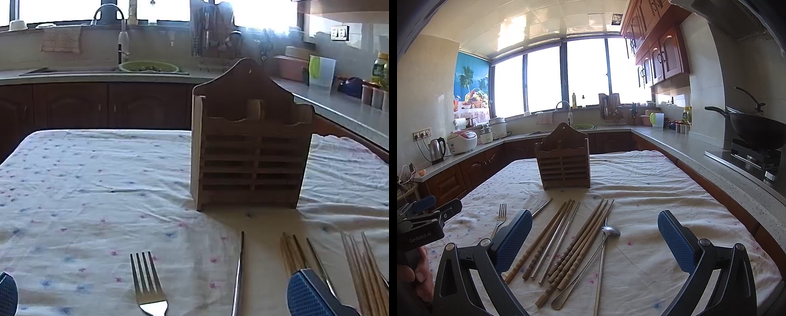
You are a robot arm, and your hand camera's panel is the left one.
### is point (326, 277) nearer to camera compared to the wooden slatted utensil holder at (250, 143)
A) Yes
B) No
A

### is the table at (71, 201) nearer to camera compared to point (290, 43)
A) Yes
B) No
A

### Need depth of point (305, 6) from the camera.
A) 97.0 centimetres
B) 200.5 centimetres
B

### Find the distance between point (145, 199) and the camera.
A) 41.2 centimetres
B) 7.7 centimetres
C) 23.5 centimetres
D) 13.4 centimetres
A

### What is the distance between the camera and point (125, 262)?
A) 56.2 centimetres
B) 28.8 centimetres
B

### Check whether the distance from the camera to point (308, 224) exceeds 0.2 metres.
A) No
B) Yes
B

